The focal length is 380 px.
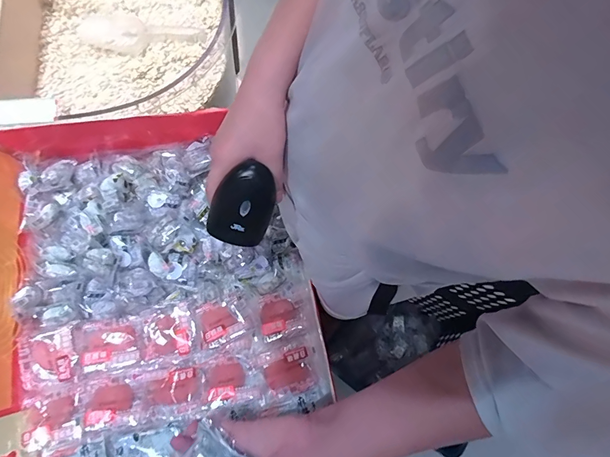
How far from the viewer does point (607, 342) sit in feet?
0.728

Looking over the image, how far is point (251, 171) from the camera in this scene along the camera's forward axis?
0.381 meters

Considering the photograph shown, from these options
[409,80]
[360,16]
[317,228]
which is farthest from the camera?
[317,228]

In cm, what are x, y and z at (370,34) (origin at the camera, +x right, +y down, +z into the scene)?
(4.4, -13.1, 25.3)

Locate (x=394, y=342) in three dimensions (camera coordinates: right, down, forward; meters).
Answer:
(0.314, 0.404, 1.323)

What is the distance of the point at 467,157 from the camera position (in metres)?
0.203

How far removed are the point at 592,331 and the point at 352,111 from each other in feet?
0.712

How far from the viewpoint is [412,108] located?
0.231 meters

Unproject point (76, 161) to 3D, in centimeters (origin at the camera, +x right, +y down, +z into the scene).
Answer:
(-37.9, -11.2, 62.2)

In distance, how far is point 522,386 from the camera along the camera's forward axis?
33.2 cm

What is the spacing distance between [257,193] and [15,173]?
0.445 metres

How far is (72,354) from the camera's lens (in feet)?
1.717

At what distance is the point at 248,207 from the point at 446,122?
0.226 meters

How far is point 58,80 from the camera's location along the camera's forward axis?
28.45 inches

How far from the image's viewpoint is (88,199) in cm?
56.2

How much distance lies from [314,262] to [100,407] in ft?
1.150

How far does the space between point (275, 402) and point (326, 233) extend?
278 millimetres

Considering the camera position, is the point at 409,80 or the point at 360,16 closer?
the point at 409,80

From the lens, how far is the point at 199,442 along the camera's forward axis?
0.372 m

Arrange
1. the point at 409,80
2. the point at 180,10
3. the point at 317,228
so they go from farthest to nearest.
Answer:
the point at 180,10 > the point at 317,228 > the point at 409,80

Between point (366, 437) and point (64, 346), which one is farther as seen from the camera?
point (64, 346)

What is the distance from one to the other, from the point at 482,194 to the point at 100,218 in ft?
1.721

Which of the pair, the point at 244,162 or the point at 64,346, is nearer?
the point at 244,162
